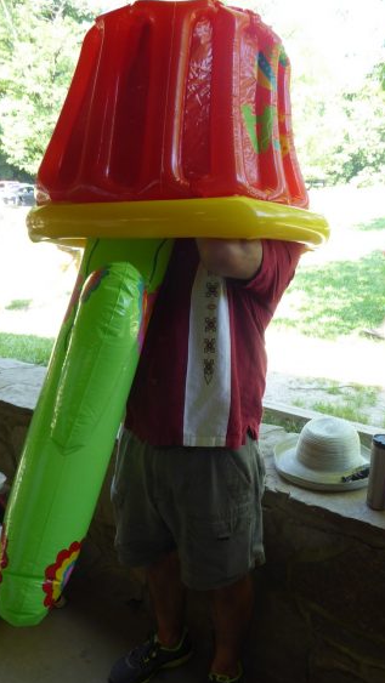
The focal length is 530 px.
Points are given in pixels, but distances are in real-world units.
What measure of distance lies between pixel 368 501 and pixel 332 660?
49 cm

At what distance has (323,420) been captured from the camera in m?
1.67

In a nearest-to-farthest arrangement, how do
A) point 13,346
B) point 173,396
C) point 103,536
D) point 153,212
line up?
1. point 153,212
2. point 173,396
3. point 103,536
4. point 13,346

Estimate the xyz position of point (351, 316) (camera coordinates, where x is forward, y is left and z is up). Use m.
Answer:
(3.22, -0.95, 0.15)

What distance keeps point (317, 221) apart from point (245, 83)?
0.31 m

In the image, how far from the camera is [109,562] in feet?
6.51

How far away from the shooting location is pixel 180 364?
3.85 feet

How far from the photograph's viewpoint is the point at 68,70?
4202 millimetres

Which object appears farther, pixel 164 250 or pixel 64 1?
pixel 64 1

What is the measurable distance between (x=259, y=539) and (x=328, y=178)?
189 cm

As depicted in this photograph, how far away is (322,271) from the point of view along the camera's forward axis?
412 cm

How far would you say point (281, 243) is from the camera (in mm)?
1120

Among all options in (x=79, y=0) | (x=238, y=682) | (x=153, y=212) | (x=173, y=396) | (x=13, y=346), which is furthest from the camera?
(x=79, y=0)

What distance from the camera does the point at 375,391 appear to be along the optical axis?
8.11ft

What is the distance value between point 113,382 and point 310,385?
1750 mm

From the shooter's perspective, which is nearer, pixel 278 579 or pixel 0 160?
pixel 278 579

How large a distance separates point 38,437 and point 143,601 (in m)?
1.17

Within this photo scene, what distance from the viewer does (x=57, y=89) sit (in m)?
3.99

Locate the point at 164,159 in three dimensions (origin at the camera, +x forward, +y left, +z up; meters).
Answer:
(1.02, 0.05, 0.34)

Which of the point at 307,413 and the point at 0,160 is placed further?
the point at 0,160

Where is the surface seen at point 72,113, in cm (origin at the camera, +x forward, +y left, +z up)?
(119, 27, 50)

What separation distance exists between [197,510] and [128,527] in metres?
0.25

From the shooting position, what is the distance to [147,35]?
3.56 ft
